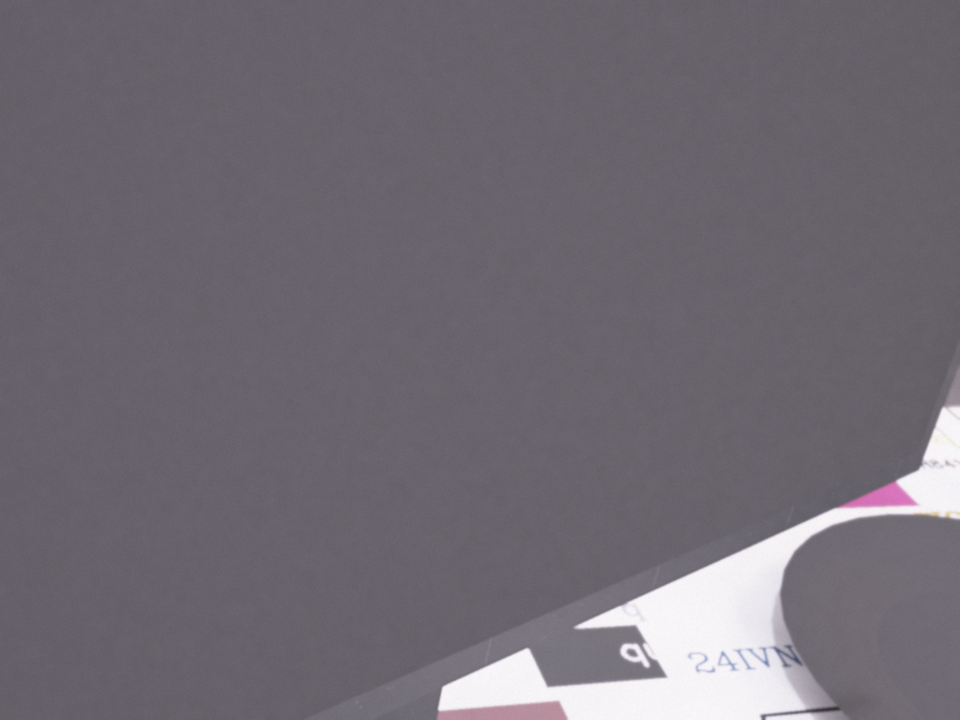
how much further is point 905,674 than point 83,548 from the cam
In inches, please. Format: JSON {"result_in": 14.7}
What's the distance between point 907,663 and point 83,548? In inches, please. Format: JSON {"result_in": 19.1}
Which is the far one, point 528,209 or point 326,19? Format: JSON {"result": "point 528,209"}
